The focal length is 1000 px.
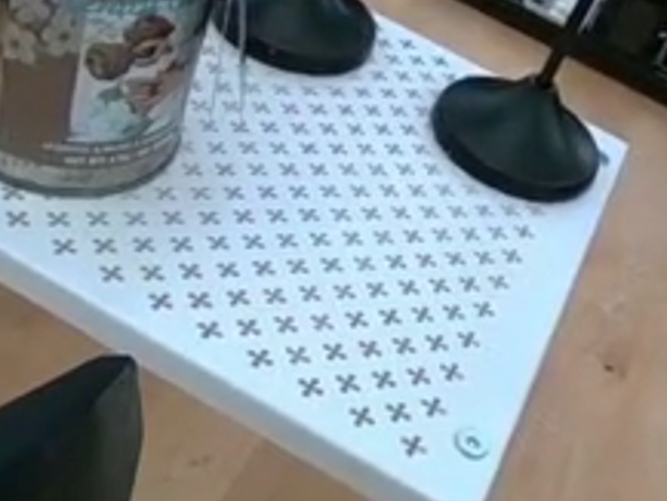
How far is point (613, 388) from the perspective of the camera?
1.673 feet

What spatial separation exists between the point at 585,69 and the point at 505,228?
449 millimetres

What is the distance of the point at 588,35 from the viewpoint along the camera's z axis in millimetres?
759

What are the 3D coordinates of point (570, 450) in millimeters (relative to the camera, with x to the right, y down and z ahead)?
(113, 95, 472)

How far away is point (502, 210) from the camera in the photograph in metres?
0.358

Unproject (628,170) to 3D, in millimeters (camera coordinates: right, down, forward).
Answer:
(202, -55, 669)

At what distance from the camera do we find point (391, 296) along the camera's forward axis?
31.0 cm

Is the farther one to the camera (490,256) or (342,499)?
(342,499)

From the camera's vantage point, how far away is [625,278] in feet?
1.906

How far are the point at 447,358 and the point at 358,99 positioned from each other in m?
0.127

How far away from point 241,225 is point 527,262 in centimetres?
10.0

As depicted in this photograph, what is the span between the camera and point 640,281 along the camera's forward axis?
58.2 centimetres

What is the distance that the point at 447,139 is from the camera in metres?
0.373

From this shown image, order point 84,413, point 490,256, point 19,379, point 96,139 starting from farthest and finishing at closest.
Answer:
point 19,379 → point 490,256 → point 96,139 → point 84,413

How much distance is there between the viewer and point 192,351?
27.3 centimetres

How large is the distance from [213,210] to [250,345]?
0.055 m

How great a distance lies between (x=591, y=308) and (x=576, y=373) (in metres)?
0.054

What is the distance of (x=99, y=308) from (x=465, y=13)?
0.551m

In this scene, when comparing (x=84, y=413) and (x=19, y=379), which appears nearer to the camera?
(x=84, y=413)

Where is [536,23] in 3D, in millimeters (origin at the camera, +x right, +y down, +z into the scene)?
(159, -177, 761)

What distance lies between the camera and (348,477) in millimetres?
269

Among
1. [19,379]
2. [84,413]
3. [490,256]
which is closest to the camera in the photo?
[84,413]

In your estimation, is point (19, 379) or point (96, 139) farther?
point (19, 379)
